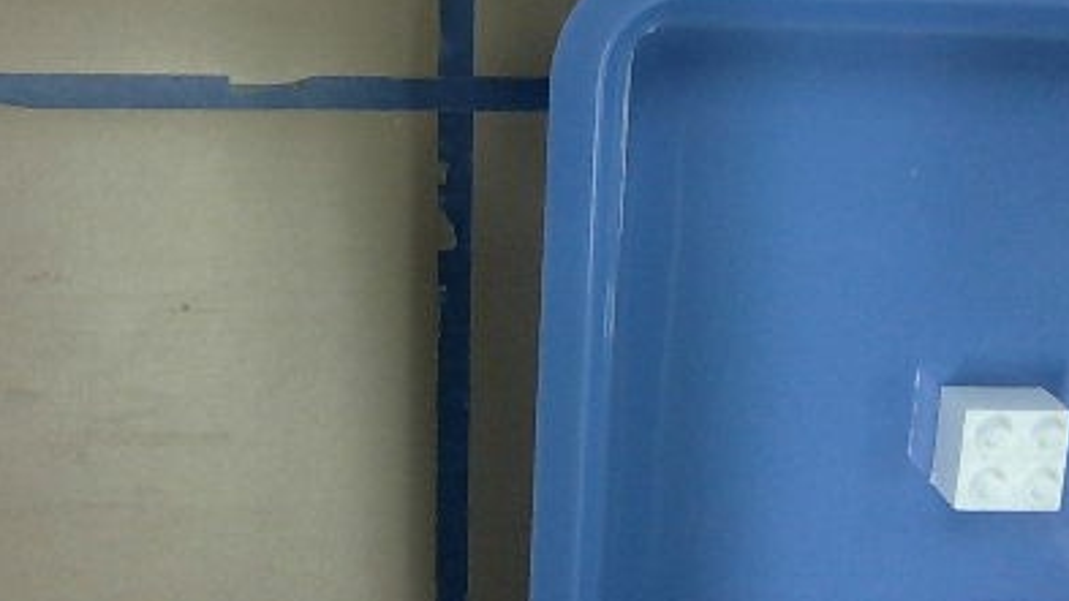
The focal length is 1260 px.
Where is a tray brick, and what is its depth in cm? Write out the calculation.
Location: (999, 441)
Edges: (1002, 387), (1002, 512)
Size in pixels = 512 - 387 = 125 px
Physical size ≈ 3.6 cm
Distance from the camera = focal length · physical size / size in pixels = 1260 · 3.6 / 125 = 36.3 cm
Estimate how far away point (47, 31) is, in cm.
35.3
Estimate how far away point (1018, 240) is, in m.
0.37
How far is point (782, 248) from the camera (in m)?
0.37
